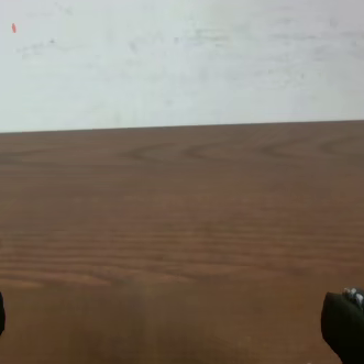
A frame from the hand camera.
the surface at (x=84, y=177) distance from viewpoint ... 18.6 inches
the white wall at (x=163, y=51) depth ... 21.8 inches
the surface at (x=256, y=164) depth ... 19.8 inches
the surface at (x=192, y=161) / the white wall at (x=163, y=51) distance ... 7.2 inches
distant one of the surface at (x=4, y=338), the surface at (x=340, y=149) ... the surface at (x=340, y=149)
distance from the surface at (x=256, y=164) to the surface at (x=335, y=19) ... 10.3 inches
